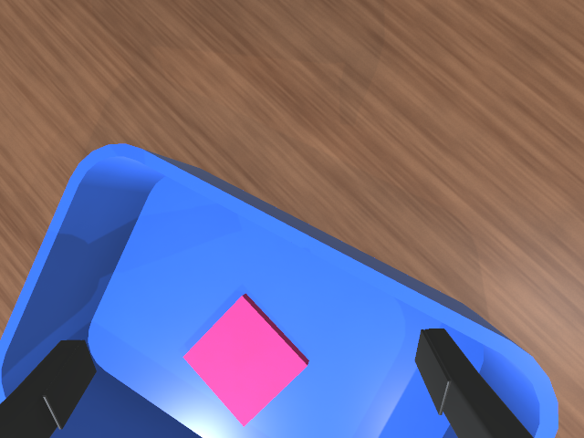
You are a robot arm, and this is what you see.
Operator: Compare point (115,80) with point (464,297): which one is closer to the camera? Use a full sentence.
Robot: For point (115,80) versus point (464,297), closer to the camera is point (464,297).
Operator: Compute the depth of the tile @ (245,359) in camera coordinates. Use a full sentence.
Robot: The picture puts the tile @ (245,359) at a depth of 22.9 centimetres.
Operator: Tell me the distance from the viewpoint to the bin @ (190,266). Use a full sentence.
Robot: The picture puts the bin @ (190,266) at a depth of 24.7 centimetres.
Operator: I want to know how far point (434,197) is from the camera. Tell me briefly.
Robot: From the lens, point (434,197) is about 21.6 centimetres away.
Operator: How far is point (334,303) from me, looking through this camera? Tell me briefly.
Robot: The distance from the camera to point (334,303) is 22.6 centimetres.
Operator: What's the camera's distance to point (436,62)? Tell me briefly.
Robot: Measured from the camera, point (436,62) is 21.7 centimetres away.
